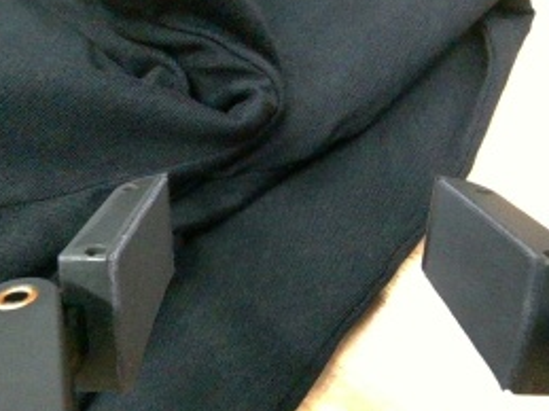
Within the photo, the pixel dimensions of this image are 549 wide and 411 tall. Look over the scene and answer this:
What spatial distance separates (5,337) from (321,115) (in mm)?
121

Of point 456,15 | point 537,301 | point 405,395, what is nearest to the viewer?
point 537,301

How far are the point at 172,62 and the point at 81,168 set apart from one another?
2.01 inches

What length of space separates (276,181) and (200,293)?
46mm

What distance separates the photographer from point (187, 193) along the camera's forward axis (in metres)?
0.146

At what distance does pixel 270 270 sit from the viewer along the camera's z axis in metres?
0.133

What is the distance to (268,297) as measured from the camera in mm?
126

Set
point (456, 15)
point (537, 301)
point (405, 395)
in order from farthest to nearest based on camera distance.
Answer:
point (456, 15) > point (405, 395) > point (537, 301)

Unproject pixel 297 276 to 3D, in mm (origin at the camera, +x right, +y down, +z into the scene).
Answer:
(6, 20, 129)

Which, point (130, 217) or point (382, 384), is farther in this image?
point (382, 384)

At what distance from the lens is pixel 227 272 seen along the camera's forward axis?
13.4 centimetres

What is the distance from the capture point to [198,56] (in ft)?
0.533

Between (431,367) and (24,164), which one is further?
(24,164)

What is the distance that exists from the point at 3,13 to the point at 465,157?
7.55 inches

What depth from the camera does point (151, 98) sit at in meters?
0.143

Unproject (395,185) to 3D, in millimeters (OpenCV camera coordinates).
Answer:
(37, -6, 143)

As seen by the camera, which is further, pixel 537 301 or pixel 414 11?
pixel 414 11

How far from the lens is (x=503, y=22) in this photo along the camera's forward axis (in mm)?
171

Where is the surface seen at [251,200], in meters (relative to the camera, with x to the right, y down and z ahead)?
(-0.008, -0.002, 0.150)

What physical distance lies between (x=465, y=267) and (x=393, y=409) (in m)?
0.046

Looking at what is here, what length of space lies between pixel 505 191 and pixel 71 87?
0.132m

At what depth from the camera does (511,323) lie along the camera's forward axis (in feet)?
0.235

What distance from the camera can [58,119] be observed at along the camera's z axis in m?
0.136
